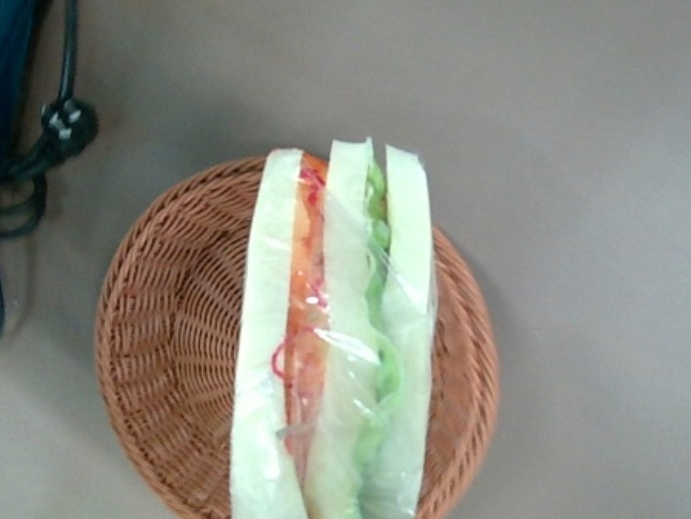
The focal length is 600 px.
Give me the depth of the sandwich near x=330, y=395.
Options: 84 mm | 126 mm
126 mm
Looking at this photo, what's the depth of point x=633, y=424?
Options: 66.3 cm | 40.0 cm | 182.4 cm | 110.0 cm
40.0 cm
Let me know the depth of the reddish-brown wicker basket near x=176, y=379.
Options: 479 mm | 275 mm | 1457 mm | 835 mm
479 mm
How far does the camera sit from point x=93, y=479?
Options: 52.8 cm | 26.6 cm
52.8 cm
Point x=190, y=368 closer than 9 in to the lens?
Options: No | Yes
No
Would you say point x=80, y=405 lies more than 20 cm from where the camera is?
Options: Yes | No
Yes
